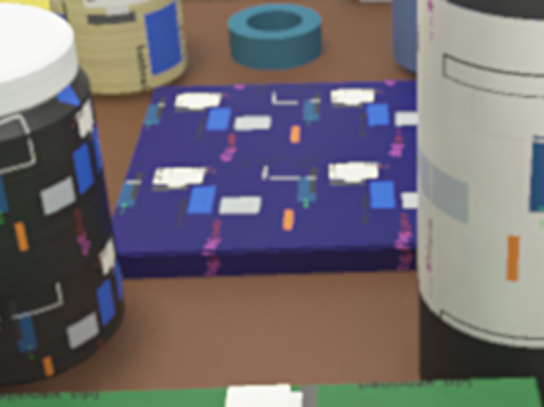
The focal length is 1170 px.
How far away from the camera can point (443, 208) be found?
358 mm

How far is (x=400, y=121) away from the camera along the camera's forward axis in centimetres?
56.5

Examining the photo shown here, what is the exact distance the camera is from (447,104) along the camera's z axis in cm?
33.9

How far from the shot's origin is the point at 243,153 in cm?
54.6
